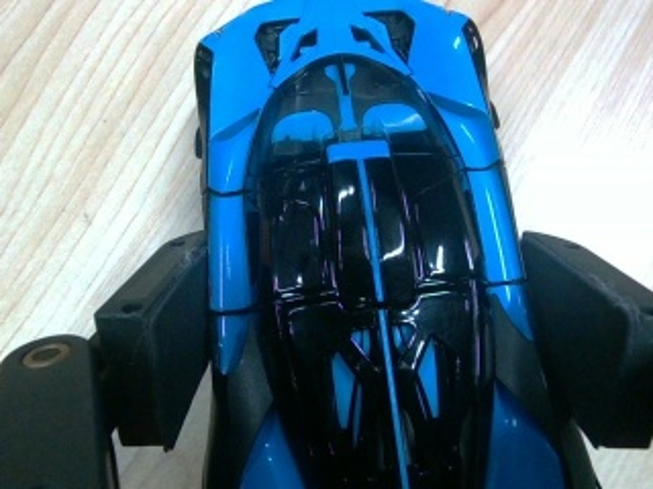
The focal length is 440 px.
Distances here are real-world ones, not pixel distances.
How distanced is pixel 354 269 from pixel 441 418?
28 mm

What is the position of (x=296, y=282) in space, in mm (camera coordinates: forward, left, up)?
(77, 5, -7)

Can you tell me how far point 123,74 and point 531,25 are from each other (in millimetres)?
129

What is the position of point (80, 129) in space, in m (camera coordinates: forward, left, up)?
(0.138, 0.077, 0.036)

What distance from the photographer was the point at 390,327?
73 mm

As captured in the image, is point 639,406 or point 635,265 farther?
point 635,265

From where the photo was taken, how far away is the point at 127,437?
6.8cm

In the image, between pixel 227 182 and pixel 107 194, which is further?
pixel 107 194

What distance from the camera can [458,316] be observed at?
0.075 metres

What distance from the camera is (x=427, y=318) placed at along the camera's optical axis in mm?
74

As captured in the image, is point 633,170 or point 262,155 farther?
point 633,170

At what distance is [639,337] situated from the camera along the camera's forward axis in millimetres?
62

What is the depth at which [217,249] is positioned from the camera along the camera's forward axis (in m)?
0.082

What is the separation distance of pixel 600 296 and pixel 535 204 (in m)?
0.060

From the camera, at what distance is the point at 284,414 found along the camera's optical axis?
73 millimetres

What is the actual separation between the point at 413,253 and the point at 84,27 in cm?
14.0

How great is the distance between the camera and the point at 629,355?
6.3cm

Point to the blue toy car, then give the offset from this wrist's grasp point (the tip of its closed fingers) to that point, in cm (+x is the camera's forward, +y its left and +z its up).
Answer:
(358, 253), offset (-3.8, 0.4, 0.6)
